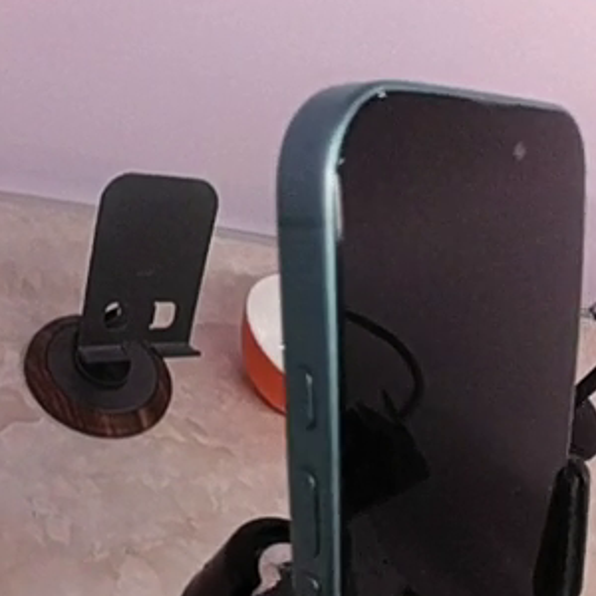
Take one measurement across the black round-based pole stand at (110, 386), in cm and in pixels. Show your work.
Real size ≈ 9.1 cm
Endpoints: (27, 354), (166, 408)
Size in the image = √((166 - 27)² + (408 - 354)²) = 149 px
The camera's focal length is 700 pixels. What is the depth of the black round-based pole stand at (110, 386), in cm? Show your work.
Distance from the camera = focal length × real size / size in the image = 700 × 9.1 / 149 = 42.8 cm
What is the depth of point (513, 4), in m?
0.515
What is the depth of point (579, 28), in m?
0.551
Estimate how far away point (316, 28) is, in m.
0.492
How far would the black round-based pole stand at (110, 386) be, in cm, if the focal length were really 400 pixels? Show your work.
Distance from the camera = focal length × real size / size in the image = 400 × 9.1 / 149 = 24.4 cm
